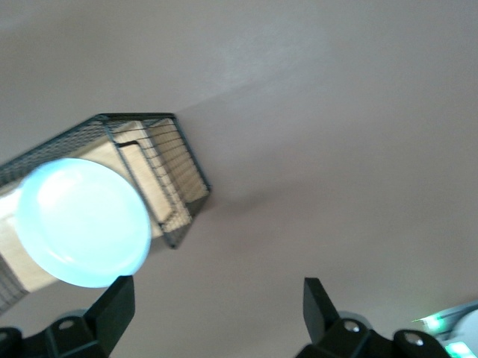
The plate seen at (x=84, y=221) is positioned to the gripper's left.
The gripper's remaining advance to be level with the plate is 0.235 m.
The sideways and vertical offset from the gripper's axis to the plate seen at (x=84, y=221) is 0.205 m to the left and 0.025 m down.
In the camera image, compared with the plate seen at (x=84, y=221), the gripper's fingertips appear lower.
